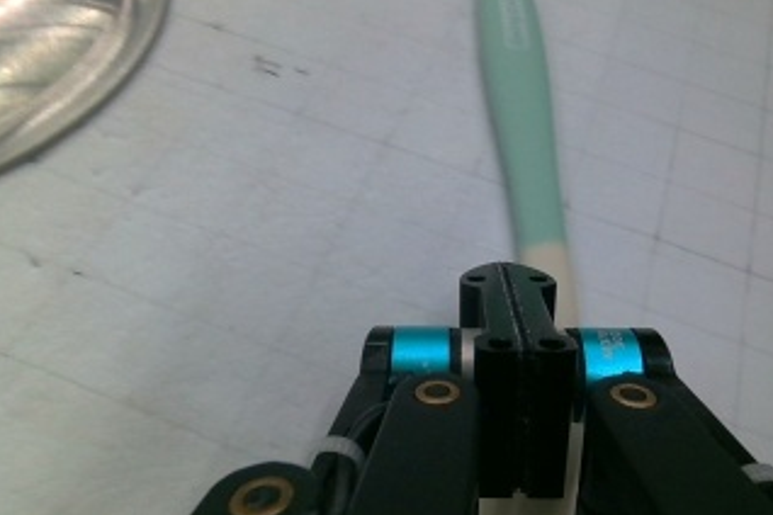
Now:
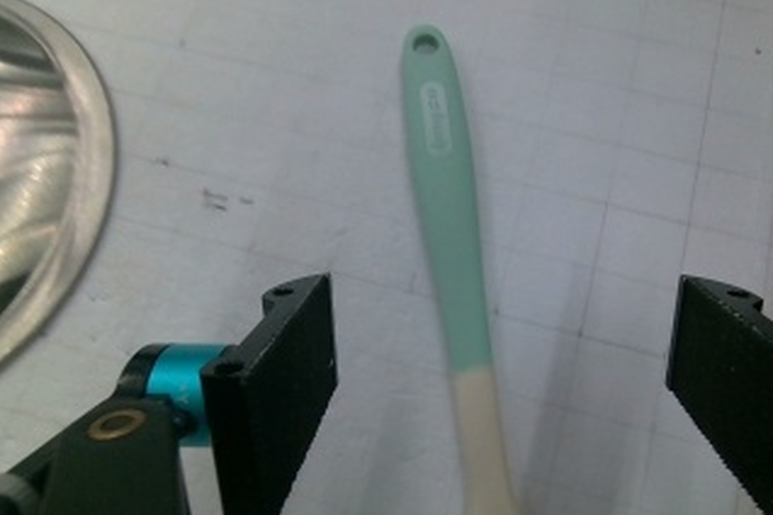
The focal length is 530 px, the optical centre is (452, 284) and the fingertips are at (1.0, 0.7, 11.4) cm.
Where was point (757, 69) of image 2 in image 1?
out of view
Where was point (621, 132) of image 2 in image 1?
[687, 72]
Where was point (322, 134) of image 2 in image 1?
[390, 29]
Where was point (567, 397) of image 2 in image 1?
[645, 295]
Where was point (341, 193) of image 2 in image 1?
[406, 79]
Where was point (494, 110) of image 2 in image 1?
[564, 37]
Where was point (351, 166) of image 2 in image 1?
[418, 58]
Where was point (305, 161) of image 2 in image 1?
[369, 48]
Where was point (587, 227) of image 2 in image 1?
[658, 143]
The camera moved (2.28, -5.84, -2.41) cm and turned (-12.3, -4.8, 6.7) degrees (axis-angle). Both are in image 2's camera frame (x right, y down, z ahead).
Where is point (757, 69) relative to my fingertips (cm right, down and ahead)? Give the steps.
Same point in image 1: out of view, so can't triangulate
Estimated depth ≈ 16.3 cm
Right of the camera = (x − centre x) × depth / focal length = (757 − 452) × 16.3 / 530 = 9.4 cm
Down from the camera = (y − centre y) × depth / focal length = (69 − 284) × 16.3 / 530 = -6.6 cm
From the fingertips = (right, down, depth) − fingertips = (9.4, -6.6, 16.3) − (1.0, 0.7, 11.4) = (8.4, -7.3, 4.9) cm
Between the fingers? no
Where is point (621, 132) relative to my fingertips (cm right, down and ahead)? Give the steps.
Same point in image 1: (687, 72)
Lens distortion: small
Corrected for the turn = (687, 72) rotated by (12.3, 4.8, -6.7) degrees = (739, -124)
Shift in y = -124 − 132 = -256 px
Pixels from centre = -124 − 284 = -408 px
Depth = (focal length × move down − pixels from centre × move ahead) / shift = (530 × (-5.84) − (-408) × (-2.41)) / (-256) = (-3095.2 − 983.28) / (-256) = -4078.48 / (-256) = 15.9 cm
Right of the camera = (x − centre x) × depth / focal length = (621 − 452) × 15.9 / 530 = 5.1 cm
Down from the camera = (y − centre y) × depth / focal length = (132 − 284) × 15.9 / 530 = -4.6 cm
From the fingertips = (right, down, depth) − fingertips = (5.1, -4.6, 15.9) − (1.0, 0.7, 11.4) = (4.1, -5.3, 4.5) cm
Between the fingers? no
